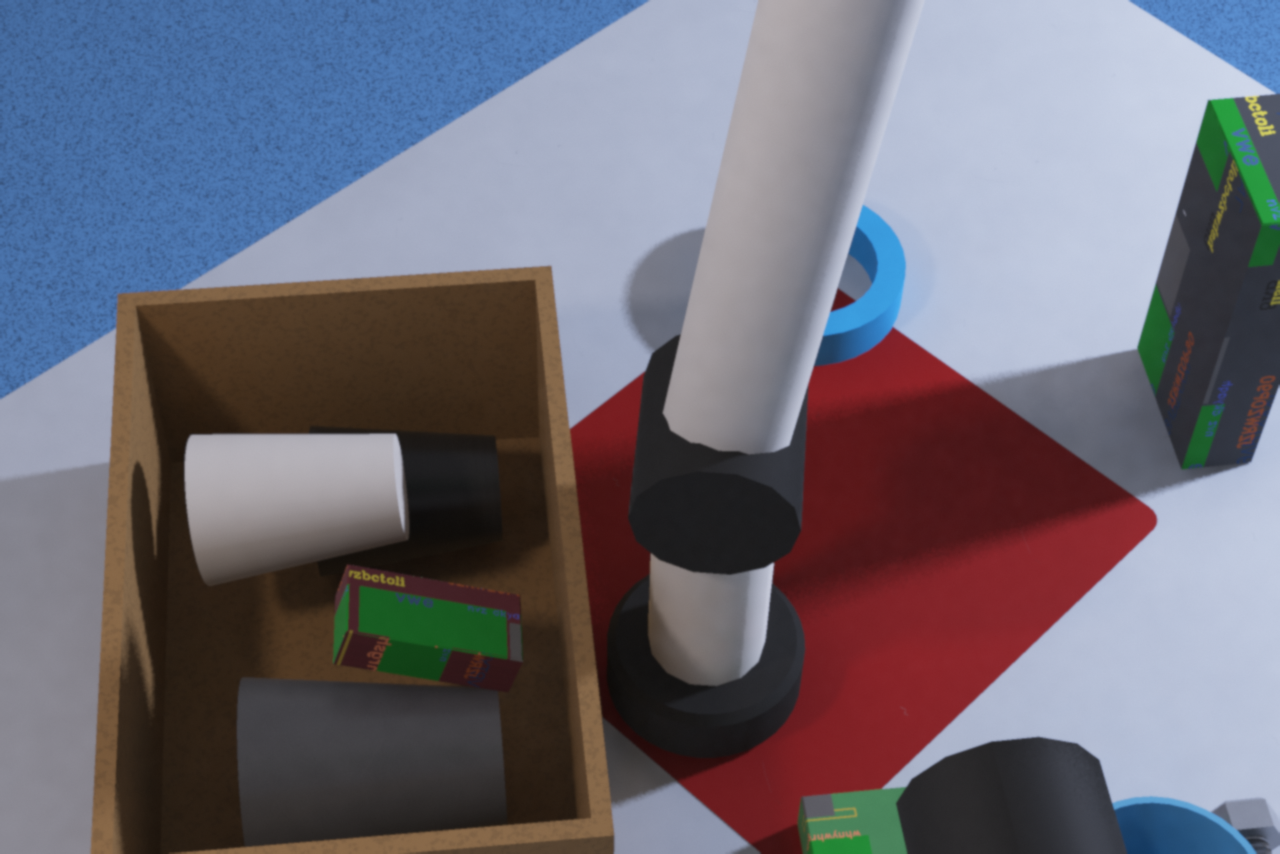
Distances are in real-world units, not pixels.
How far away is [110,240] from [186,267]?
86 mm

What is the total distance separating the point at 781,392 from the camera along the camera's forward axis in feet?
2.872

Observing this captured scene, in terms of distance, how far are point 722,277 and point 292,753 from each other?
281 mm

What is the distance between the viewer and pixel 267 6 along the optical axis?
247.2 centimetres

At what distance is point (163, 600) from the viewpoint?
1.080 meters

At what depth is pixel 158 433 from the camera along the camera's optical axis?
1.105 m

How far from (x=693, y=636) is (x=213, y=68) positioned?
1.555 metres

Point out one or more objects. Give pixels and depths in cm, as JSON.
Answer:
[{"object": "cup", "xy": [291, 499], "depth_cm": 99.5}]

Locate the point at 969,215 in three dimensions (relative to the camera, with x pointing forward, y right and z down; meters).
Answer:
(1.267, 0.181, -0.116)

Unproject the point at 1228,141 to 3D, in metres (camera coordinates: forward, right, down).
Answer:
(1.052, 0.269, -0.130)

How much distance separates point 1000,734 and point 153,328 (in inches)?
17.08

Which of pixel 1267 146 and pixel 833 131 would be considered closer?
pixel 833 131

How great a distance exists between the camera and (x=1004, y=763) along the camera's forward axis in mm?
701

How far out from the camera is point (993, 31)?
4.470 ft

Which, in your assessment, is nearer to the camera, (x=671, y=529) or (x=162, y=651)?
(x=671, y=529)

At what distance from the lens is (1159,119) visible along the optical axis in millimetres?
1318

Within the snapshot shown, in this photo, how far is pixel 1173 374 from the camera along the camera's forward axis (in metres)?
1.155

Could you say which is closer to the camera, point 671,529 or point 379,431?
point 671,529
